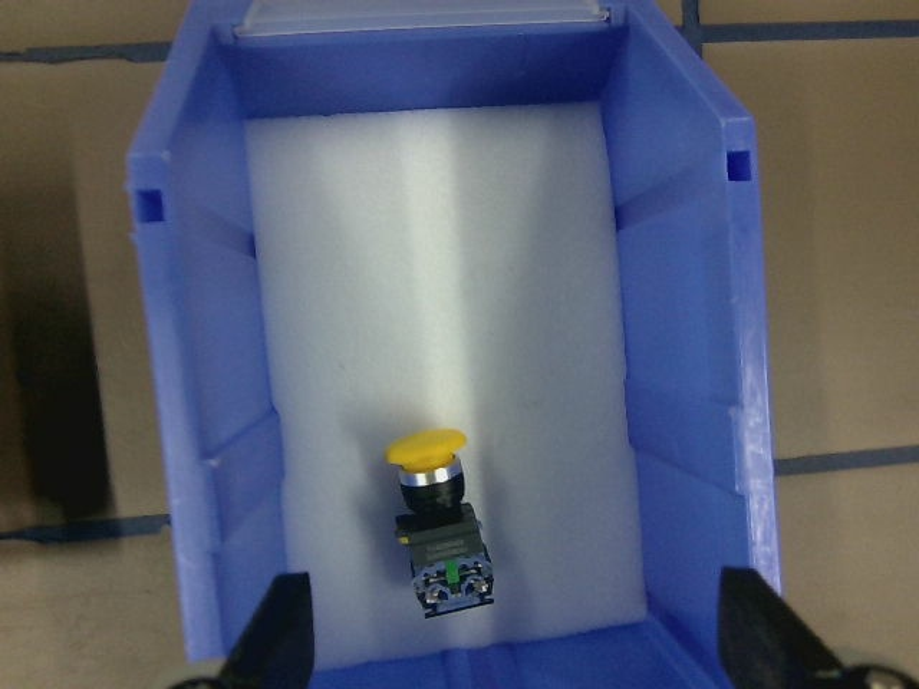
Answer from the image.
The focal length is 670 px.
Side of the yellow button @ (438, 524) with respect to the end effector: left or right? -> left
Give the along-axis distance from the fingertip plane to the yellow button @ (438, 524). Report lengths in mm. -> 138
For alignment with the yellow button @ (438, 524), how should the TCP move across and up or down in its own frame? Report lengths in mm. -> 23 to the left, then 39 down
